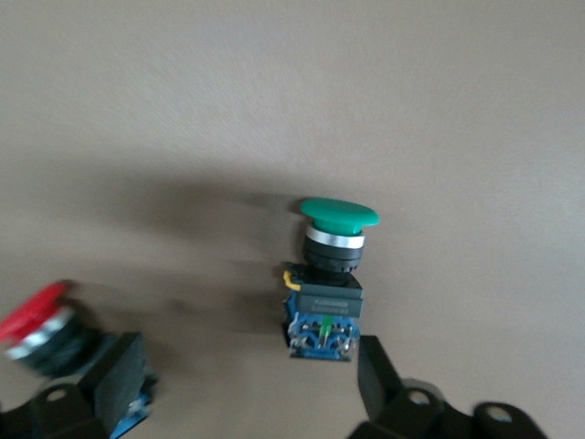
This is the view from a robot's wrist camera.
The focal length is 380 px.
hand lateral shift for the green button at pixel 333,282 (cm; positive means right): 4
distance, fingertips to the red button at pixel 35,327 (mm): 98
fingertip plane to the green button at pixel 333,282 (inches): 1
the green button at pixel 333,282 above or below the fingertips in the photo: above
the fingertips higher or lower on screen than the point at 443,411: higher
